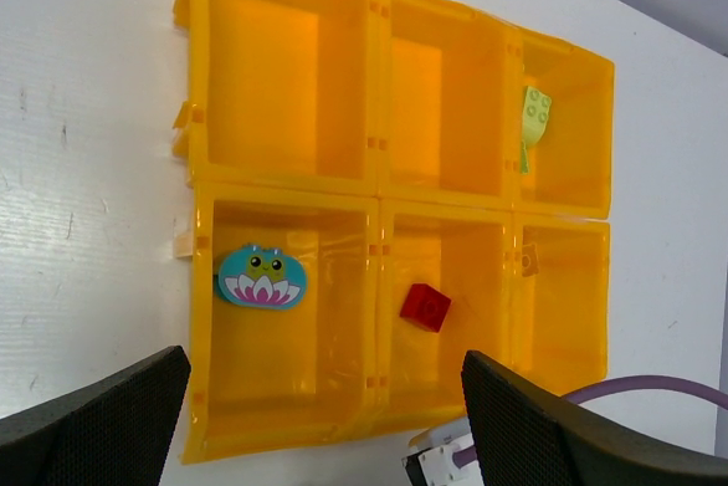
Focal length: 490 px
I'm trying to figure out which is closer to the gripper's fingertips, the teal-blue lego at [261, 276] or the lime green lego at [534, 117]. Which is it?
teal-blue lego
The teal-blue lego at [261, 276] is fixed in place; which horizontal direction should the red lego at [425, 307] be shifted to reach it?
left
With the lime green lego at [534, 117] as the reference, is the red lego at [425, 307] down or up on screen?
down
